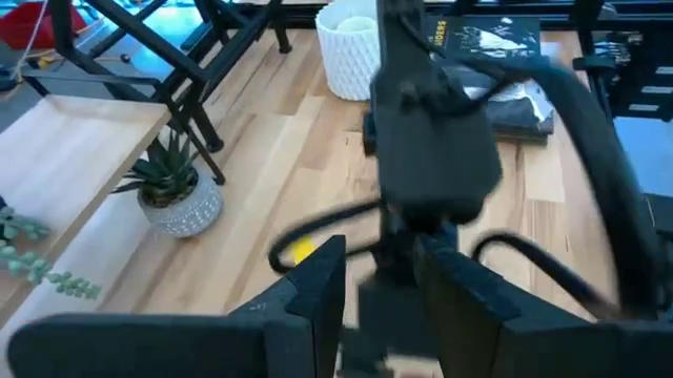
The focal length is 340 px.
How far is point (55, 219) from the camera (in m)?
0.31
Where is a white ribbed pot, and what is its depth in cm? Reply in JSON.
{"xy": [349, 69], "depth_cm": 55.1}
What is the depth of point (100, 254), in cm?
46.1
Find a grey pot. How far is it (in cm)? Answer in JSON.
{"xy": [185, 218], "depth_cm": 43.1}
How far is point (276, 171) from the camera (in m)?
0.52
